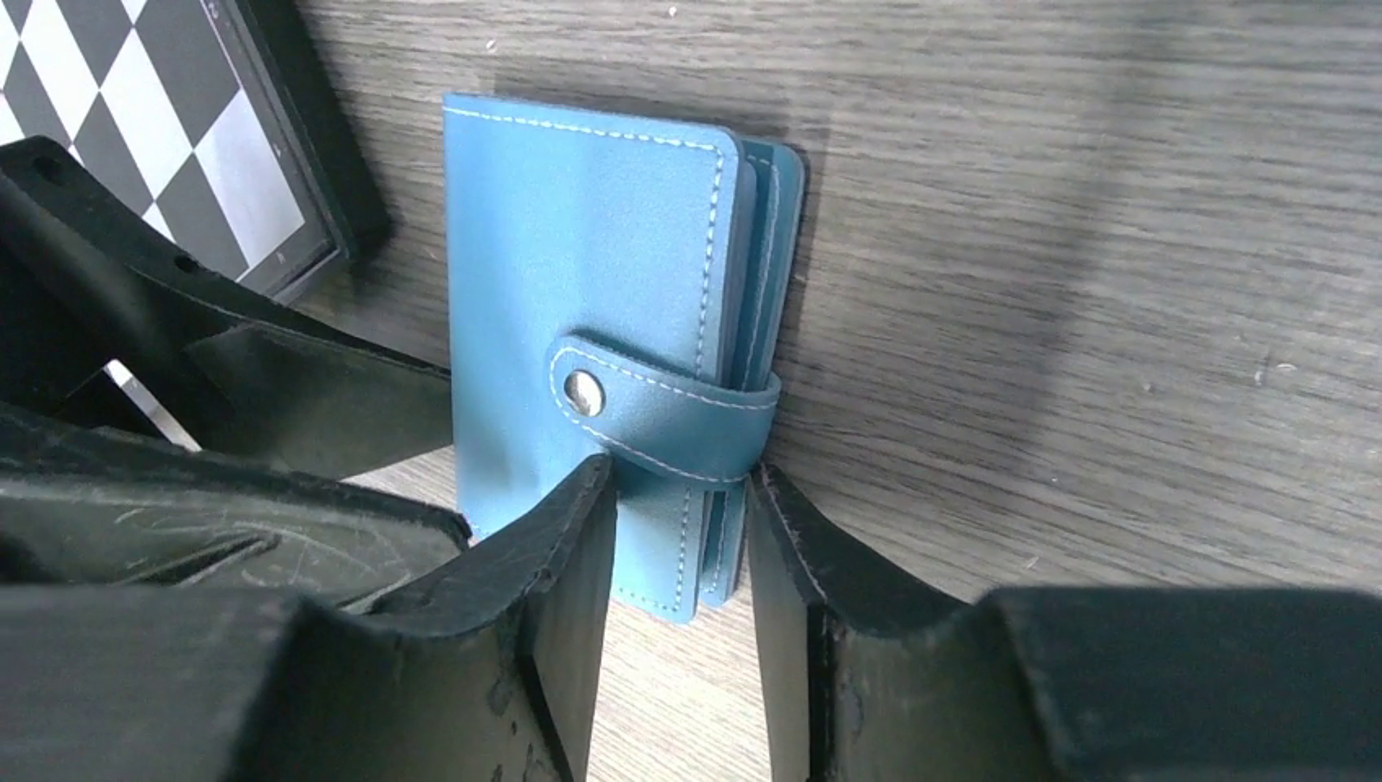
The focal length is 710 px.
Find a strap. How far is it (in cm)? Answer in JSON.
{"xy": [678, 424], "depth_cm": 13.2}
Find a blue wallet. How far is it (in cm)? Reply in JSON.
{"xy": [626, 215], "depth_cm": 12.6}
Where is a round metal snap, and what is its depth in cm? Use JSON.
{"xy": [582, 390], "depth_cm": 14.1}
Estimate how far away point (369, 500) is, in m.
0.14
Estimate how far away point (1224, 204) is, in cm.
9.6
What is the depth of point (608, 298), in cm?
13.4
